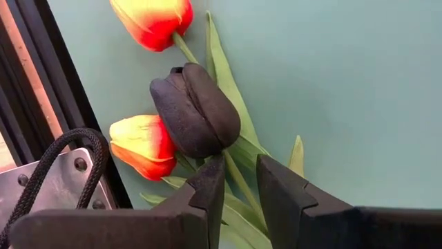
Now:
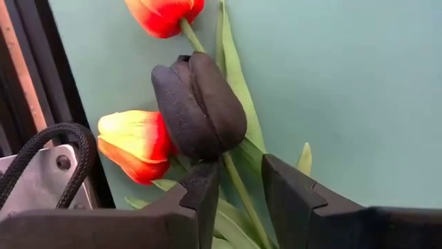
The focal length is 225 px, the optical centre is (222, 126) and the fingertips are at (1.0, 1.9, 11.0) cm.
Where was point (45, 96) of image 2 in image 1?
[59, 106]
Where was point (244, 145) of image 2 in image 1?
[239, 142]
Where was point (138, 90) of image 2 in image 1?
[140, 96]
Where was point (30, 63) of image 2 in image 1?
[44, 78]
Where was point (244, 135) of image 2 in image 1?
[238, 133]
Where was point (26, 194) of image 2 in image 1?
[50, 194]
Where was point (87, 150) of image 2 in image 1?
[100, 151]
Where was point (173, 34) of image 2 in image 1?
[166, 47]
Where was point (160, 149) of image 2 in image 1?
[166, 149]
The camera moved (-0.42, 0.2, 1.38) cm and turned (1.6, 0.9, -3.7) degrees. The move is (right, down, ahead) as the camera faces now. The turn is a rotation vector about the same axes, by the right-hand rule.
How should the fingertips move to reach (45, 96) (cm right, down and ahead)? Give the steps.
In image 1: (59, 106)
Lens distortion: small
Corrected for the turn = (59, 106) rotated by (-1.6, -0.9, 3.7) degrees = (55, 101)
Parallax in x = 55 - 45 = 10 px
Pixels from centre = 55 - 222 = -167 px
Depth = (focal length * move right - pixels from centre * move ahead) / parallax = (225 * (-0.42) - (-167) * 1.38) / 10 = (-94.5 - (-230.46)) / 10 = 135.96 / 10 = 13.6 cm
Right of the camera: about -10.9 cm
Down from the camera: about -1.8 cm
From the fingertips = (right, down, depth) - fingertips = (-10.9, -1.8, 13.6) - (1.0, 1.9, 11.0) = (-11.9, -3.7, 2.6) cm
If I closed now, would that point be between the fingertips? no
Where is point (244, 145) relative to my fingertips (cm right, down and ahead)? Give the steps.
In image 1: (239, 142)
Lens distortion: small
Corrected for the turn = (239, 142) rotated by (-1.6, -0.9, 3.7) degrees = (234, 149)
Parallax in x = 234 - 244 = -10 px
Pixels from centre = 234 - 222 = 12 px
Depth = (focal length * move right - pixels from centre * move ahead) / parallax = (225 * (-0.42) - 12 * 1.38) / (-10) = (-94.5 - 16.56) / (-10) = -111.06 / (-10) = 11.1 cm
Right of the camera = (x - centre x) * depth / focal length = (244 - 222) * 11.1 / 225 = 1.1 cm
Down from the camera = (y - centre y) * depth / focal length = (145 - 126) * 11.1 / 225 = 0.9 cm
From the fingertips = (right, down, depth) - fingertips = (1.1, 0.9, 11.1) - (1.0, 1.9, 11.0) = (0.1, -1.0, 0.1) cm
If I closed now, would that point be between the fingertips? yes
